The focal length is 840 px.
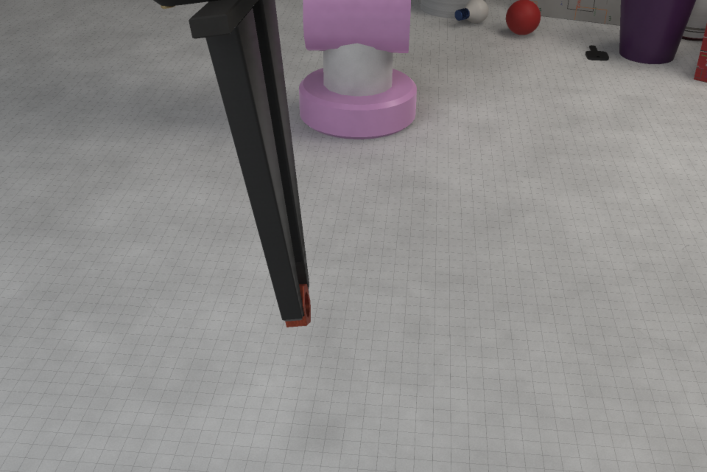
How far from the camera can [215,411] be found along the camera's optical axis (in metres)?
0.48

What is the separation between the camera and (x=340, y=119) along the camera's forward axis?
2.569 feet

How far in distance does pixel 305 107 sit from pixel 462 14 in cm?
35.9

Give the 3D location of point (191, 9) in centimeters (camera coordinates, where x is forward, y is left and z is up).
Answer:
(113.8, 21.9, 30.5)

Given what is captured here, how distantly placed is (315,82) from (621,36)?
1.296ft

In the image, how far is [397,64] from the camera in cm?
96.6

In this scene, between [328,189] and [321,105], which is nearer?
[328,189]

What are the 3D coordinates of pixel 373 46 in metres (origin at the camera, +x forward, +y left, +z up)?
(0.770, -0.018, 0.173)

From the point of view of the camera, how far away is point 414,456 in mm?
456

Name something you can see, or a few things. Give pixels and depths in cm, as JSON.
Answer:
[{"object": "key", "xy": [596, 54], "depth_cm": 99.3}, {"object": "bulb", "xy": [473, 12], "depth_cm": 107.5}]

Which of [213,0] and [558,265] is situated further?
[558,265]

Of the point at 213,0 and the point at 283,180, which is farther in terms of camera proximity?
the point at 283,180

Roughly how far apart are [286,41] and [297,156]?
1.032 ft

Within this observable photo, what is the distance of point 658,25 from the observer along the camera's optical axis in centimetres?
94.4

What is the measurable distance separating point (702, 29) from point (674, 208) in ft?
1.46

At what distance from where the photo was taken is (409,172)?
73.8 centimetres

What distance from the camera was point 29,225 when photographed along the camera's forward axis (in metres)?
0.66

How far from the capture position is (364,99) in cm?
78.8
